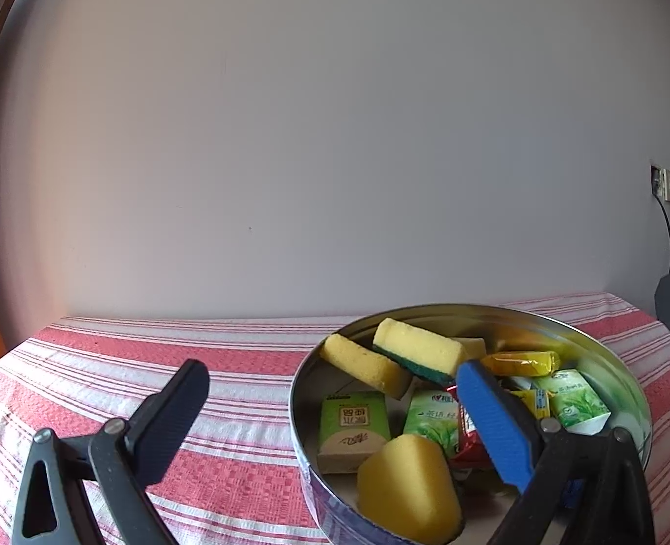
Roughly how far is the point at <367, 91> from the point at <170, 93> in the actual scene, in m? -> 0.303 meters
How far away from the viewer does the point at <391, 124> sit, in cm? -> 37.1 centimeters
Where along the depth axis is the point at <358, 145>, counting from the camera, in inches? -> 15.0 inches
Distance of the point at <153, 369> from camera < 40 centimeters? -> Yes
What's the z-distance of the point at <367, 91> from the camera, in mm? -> 357 millimeters
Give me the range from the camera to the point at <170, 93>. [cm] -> 35.5 centimeters
